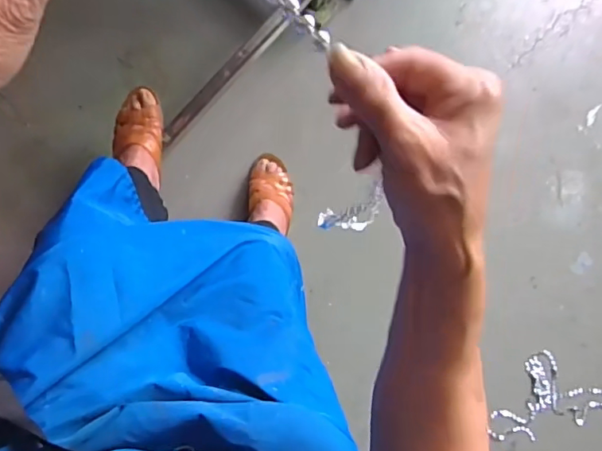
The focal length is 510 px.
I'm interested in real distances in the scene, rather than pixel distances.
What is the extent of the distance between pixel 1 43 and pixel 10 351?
0.308 metres

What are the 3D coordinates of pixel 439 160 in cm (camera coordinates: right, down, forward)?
(6.4, -2.8, 25.8)

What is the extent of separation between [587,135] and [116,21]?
0.940m

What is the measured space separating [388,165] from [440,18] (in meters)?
0.948

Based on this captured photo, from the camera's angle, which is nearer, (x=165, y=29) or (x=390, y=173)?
(x=390, y=173)

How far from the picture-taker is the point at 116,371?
0.441 meters

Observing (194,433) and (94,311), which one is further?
(94,311)

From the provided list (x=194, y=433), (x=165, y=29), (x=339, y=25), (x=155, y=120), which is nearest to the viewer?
(x=194, y=433)

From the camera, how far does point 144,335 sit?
1.584ft

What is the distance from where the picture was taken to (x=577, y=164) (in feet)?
3.689

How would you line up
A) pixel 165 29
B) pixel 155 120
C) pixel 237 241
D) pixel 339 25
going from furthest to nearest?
pixel 339 25 → pixel 165 29 → pixel 155 120 → pixel 237 241

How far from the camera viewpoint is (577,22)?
3.787 feet

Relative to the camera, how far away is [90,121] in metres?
0.997

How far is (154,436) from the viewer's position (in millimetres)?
382

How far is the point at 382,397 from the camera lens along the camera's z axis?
13.93 inches

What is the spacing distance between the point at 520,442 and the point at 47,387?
0.991 meters

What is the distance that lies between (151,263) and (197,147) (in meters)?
0.612

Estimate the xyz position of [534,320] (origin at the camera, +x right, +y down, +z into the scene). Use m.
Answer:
(0.477, 0.207, 1.083)

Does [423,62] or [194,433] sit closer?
[423,62]

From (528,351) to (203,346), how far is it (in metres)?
0.826

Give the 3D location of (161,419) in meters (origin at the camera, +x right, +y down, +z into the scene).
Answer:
(-0.115, 0.159, 0.387)

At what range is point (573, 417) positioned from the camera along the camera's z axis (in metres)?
1.065

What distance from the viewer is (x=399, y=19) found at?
111.0cm
